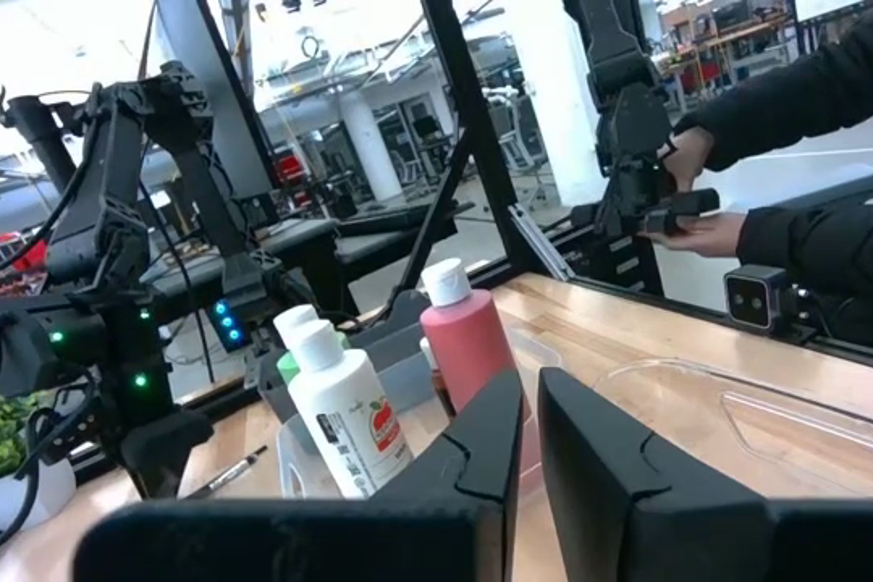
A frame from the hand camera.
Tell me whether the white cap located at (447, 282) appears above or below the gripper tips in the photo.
Above.
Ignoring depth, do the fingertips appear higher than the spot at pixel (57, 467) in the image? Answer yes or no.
Yes.
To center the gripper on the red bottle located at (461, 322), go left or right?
Left.
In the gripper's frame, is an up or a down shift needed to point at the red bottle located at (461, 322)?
Down.
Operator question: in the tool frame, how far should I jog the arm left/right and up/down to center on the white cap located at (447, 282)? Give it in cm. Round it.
Left by 3 cm, down by 5 cm.
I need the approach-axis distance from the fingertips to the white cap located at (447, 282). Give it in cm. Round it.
21 cm.
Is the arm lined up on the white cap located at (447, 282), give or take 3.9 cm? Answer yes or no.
No.
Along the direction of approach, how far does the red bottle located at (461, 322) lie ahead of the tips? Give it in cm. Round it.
20 cm.
